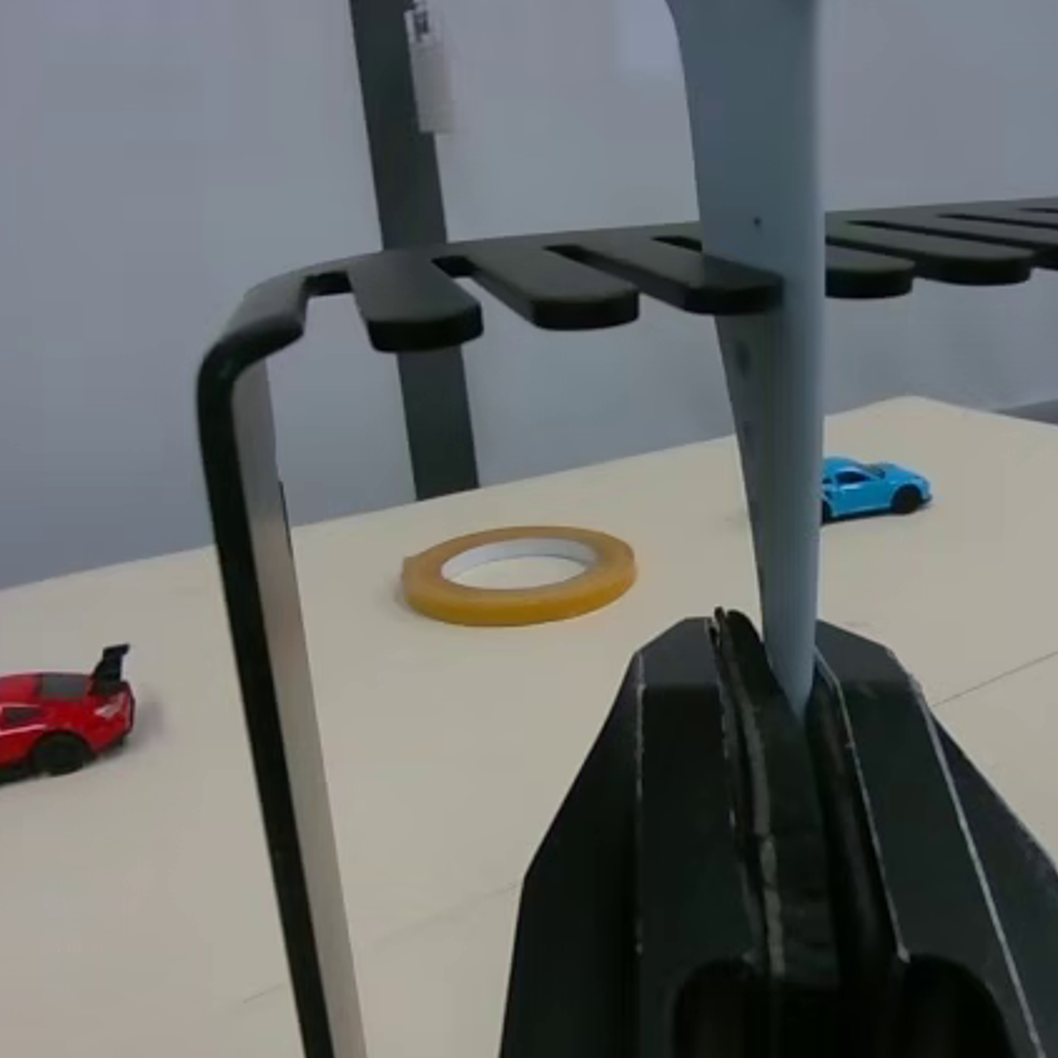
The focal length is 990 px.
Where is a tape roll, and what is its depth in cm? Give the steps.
Position in the image: (429, 575)
Edges: (402, 576), (633, 576)
Span in pixels = 633 - 402 = 231 px
Real span: about 11.5 cm
Distance = focal length * real span / span in pixels = 990 * 11.5 / 231 = 49.3 cm
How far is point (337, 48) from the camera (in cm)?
67.4
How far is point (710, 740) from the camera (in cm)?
6.8
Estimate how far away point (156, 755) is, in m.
0.36
